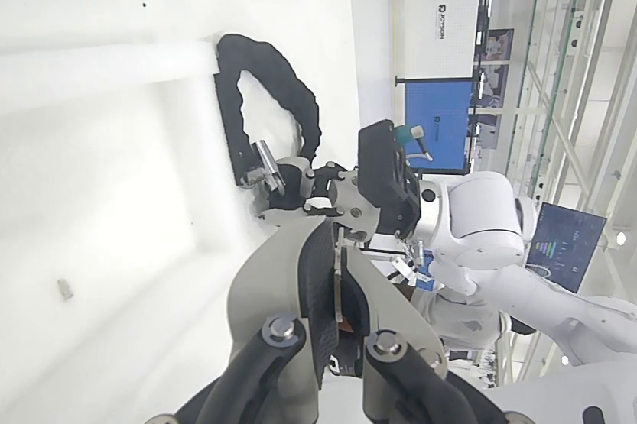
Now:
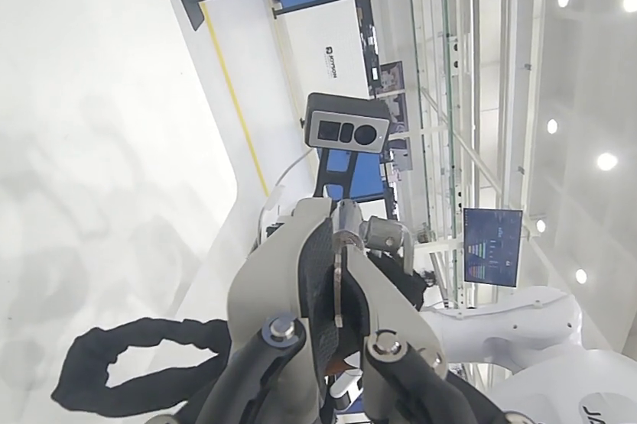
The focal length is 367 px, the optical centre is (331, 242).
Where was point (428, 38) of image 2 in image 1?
[550, 8]
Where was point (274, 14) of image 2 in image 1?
out of view
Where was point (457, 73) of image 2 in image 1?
[573, 54]
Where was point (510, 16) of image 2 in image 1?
out of view
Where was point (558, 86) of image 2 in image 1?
out of view
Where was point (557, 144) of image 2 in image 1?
out of view
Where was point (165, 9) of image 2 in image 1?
out of view
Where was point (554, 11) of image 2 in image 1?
out of view
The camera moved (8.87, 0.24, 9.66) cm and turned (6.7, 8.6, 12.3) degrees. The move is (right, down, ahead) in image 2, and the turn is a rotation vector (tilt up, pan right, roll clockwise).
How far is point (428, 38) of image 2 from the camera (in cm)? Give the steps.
Match in image 1: (550, 8)
Lens distortion: too large to triangulate
Estimated depth ≈ 512.4 cm
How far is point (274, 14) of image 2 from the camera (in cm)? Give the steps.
Match in image 1: out of view, so can't triangulate
Estimated depth ≈ 360.5 cm
